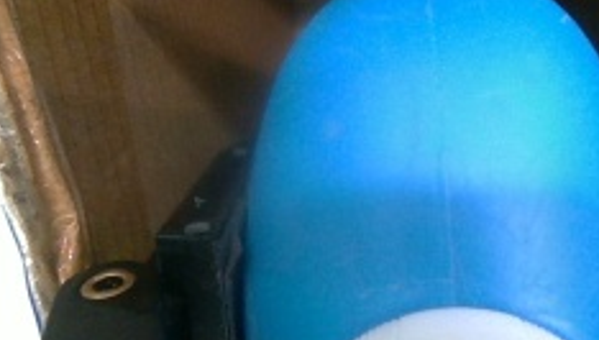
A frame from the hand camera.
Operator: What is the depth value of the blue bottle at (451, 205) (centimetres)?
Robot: 6.6 cm
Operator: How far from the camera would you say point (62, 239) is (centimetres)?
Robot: 7.1 cm
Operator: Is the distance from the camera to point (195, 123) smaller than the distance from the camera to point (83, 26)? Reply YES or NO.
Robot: NO
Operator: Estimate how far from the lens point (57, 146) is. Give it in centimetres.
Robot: 8.4 cm
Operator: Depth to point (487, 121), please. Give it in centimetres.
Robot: 6.8 cm
